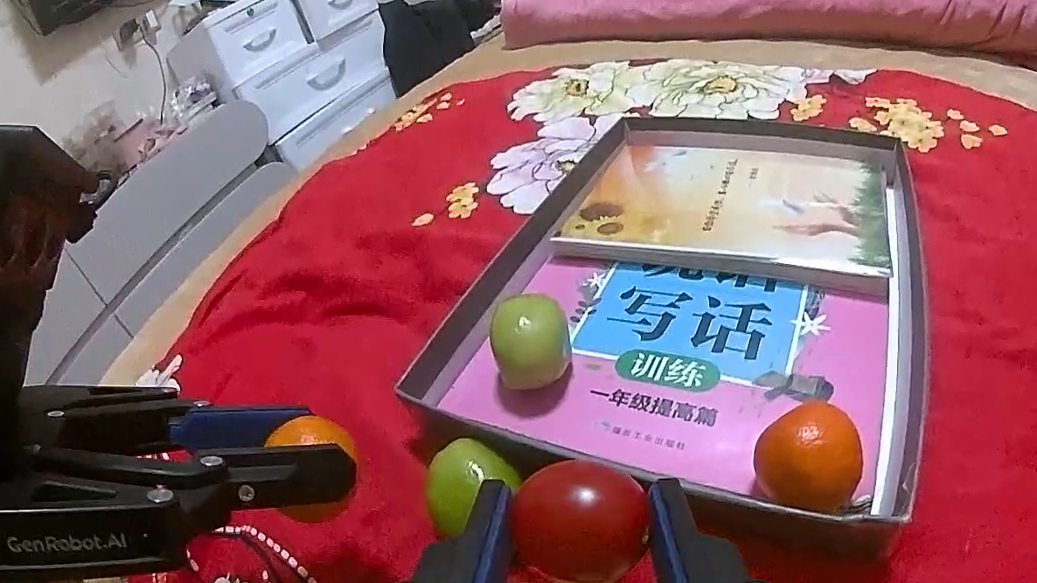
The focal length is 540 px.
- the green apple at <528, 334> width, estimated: 36 millimeters
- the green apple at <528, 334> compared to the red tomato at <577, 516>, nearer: The red tomato
